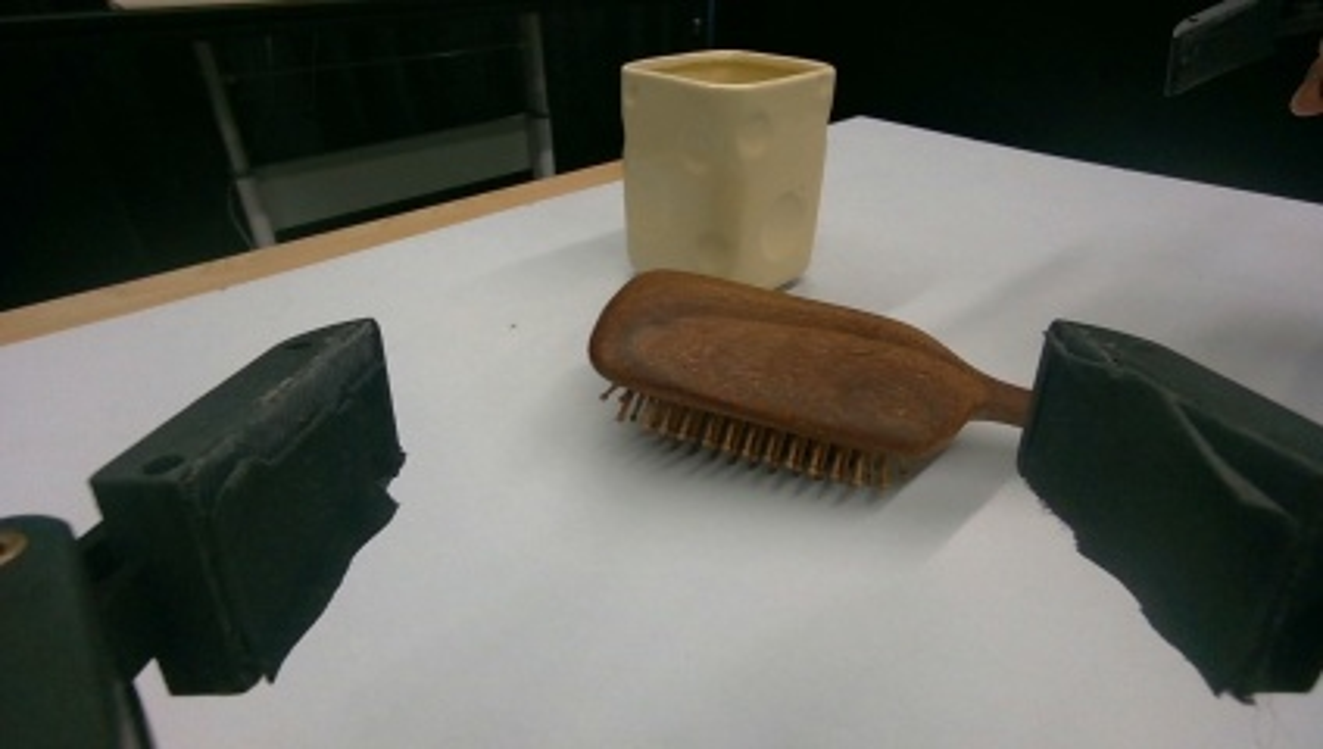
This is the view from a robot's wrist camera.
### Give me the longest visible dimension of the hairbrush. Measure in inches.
Looks like 5.0 inches.

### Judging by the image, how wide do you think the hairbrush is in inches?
Close to 2.5 inches.

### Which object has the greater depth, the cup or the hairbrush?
The cup, I'd say.

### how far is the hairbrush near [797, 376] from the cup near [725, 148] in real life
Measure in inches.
The distance is about 4.9 inches.

